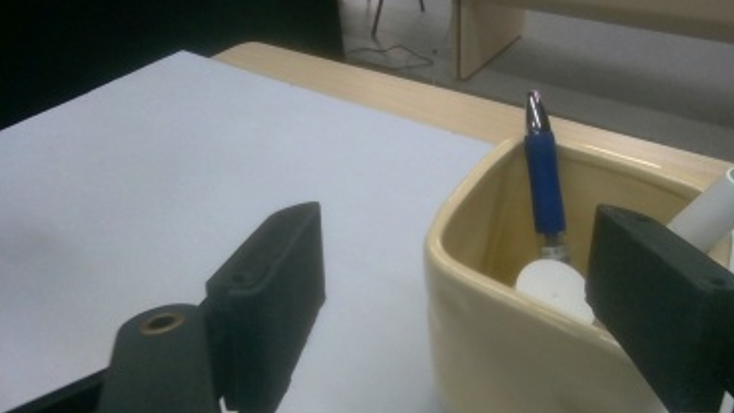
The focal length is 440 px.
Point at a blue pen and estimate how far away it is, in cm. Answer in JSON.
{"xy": [541, 146], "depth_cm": 16.2}
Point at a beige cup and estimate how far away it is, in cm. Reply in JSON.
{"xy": [541, 380], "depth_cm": 13.0}
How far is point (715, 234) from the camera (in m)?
0.118
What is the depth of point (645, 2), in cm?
129.0
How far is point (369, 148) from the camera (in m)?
0.368
